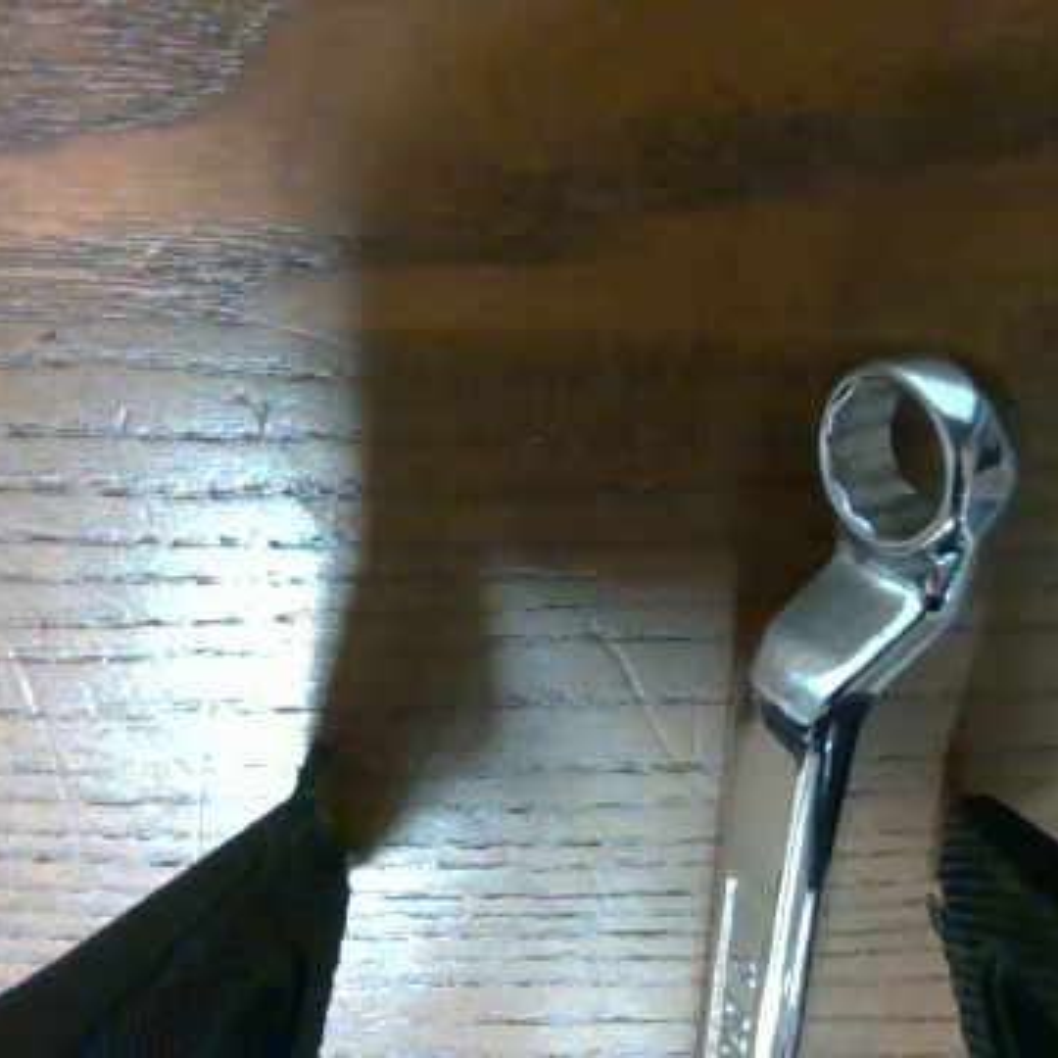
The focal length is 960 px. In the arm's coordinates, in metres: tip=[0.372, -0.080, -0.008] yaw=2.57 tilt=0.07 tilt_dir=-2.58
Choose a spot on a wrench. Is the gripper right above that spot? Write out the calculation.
Wrench: pixel (883, 601)
Where the gripper would land: (632, 844)
Gap right in the picture ≈ 0.019 m
Gap up in the picture ≈ 0.035 m
Picture right, in the arm's axes = (cos(yaw), sin(yaw)) = (cos(2.57), sin(2.57)) = (-0.841, 0.541)
Picture up, in the arm's axes = (-sin(yaw), cos(yaw)) = (-0.541, -0.841)
Move = gap right × picture right + gap up × picture up = 0.019 × (-0.841, 0.541) + 0.035 × (-0.541, -0.841) = (-0.035, -0.019) m
Target = tip + move = (0.372, -0.080) + (-0.035, -0.019) = (0.337, -0.099) m
Length of the move = √((-0.035)² + (-0.019)²) = 0.040 m
Lined up (within 0.02 m)? 0.040 ≥ 0.02, so no
